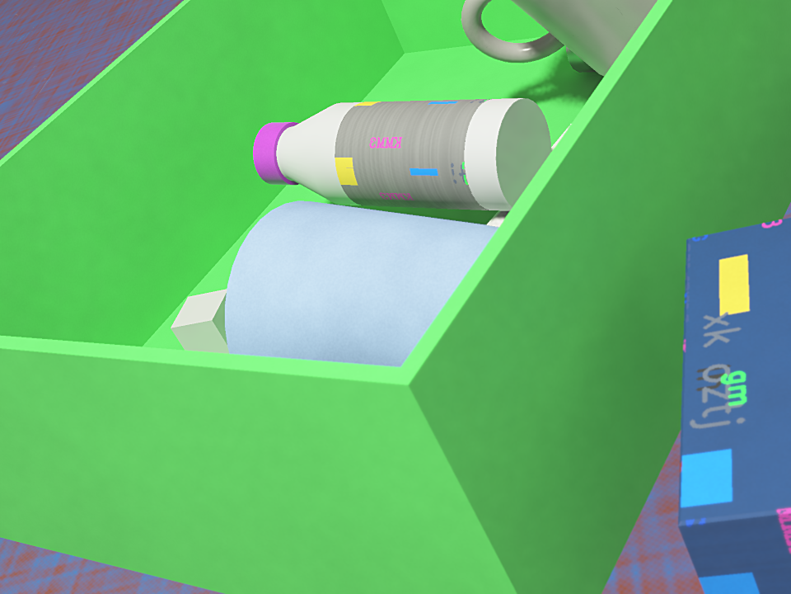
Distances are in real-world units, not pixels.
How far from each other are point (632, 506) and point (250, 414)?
0.431 feet

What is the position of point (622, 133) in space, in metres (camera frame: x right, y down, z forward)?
(0.071, -0.051, 0.385)

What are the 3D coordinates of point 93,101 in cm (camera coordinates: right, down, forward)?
(-14.4, -9.3, 58.5)

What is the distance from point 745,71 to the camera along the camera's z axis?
460mm

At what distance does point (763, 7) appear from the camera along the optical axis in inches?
18.60

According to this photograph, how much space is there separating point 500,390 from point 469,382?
1.5cm

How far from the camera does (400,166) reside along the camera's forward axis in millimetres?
524

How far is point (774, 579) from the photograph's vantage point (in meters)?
0.300

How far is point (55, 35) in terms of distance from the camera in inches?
45.22

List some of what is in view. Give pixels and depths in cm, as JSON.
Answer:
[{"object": "cube", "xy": [203, 323], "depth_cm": 56.2}]

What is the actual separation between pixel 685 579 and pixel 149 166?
0.354 meters

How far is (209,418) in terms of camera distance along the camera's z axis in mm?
364

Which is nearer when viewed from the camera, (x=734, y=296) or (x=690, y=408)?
(x=690, y=408)

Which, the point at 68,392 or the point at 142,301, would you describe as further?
the point at 142,301

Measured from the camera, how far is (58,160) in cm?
57.1

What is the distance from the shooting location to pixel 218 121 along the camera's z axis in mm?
650

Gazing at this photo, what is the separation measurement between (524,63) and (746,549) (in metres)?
0.443

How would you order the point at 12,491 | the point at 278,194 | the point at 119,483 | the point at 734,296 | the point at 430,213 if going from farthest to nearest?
the point at 278,194, the point at 430,213, the point at 12,491, the point at 119,483, the point at 734,296
